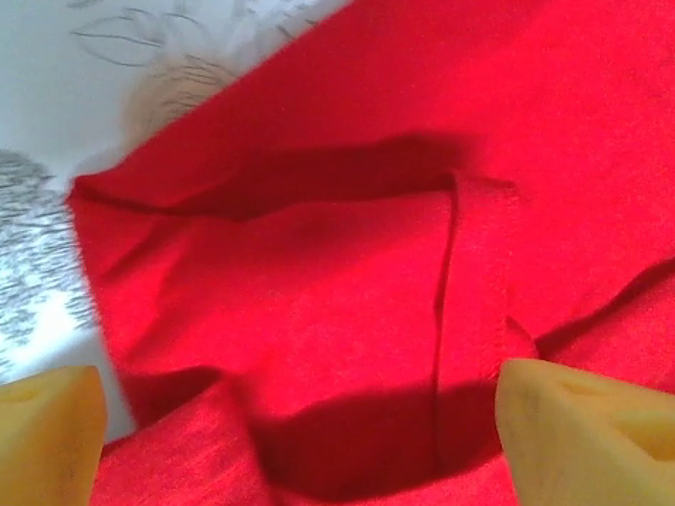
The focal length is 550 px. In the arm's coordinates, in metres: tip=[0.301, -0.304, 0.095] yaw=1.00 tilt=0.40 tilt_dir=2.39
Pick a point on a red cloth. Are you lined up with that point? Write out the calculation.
Red cloth: at (328, 393)
Spot straight below the gripper: (283, 303)
Error right in the picture ≈ 0.012 m
Error up in the picture ≈ -0.028 m
Picture right, in the arm's axes = (cos(yaw), sin(yaw)) = (cos(1.00), sin(1.00)) = (0.540, 0.841)
Picture up, in the arm's axes = (-sin(yaw), cos(yaw)) = (-0.841, 0.540)
Move = error right × picture right + error up × picture up = 0.012 × (0.540, 0.841) + (-0.028) × (-0.841, 0.540) = (0.030, -0.005) m
Goal = tip + move = (0.301, -0.304) + (0.030, -0.005) = (0.331, -0.309) m
Length of the move = √(0.030² + (-0.005)²) = 0.030 m
Lined up (within 0.02 m)? 0.030 ≥ 0.02, so no
